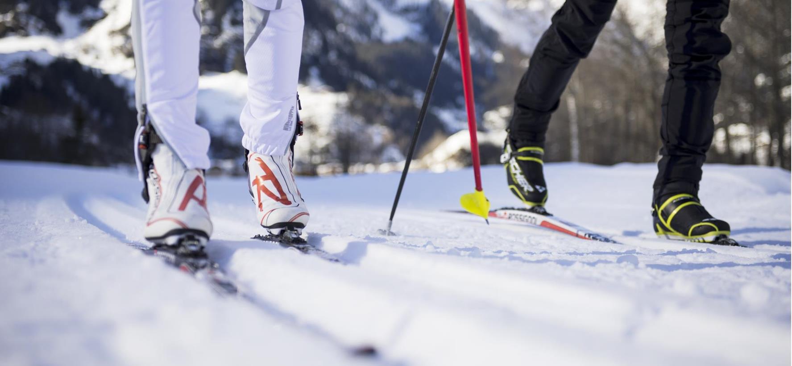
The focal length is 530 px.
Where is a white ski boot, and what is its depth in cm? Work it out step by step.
Pixel: (176, 202)
Edge pixels: (163, 143), (185, 245)
Size in the image = sqrt((185 - 163)**2 + (245 - 143)**2) = 104 px
Physical size ~ 20.2 cm
Distance from the camera = focal length * physical size / size in the image = 530 * 20.2 / 104 = 102.9 cm
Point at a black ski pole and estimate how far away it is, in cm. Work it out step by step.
Pixel: (421, 116)
Edge pixels: (387, 234), (453, 6)
Size in the image = sqrt((453 - 387)**2 + (234 - 6)**2) = 237 px
Physical size ~ 73.8 cm
Distance from the camera = focal length * physical size / size in the image = 530 * 73.8 / 237 = 165.0 cm
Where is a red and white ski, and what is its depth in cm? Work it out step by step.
Pixel: (546, 222)
Edge pixels: (489, 211), (616, 242)
Size in the image = sqrt((616 - 489)**2 + (242 - 211)**2) = 131 px
Physical size ~ 43.1 cm
Distance from the camera = focal length * physical size / size in the image = 530 * 43.1 / 131 = 174.4 cm
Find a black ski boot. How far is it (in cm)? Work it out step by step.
Pixel: (688, 221)
Edge pixels: (653, 207), (738, 244)
Size in the image = sqrt((738 - 653)**2 + (244 - 207)**2) = 93 px
Physical size ~ 26.3 cm
Distance from the camera = focal length * physical size / size in the image = 530 * 26.3 / 93 = 149.9 cm
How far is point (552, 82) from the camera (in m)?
1.827
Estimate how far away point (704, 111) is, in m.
1.575
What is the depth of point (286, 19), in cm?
130.5
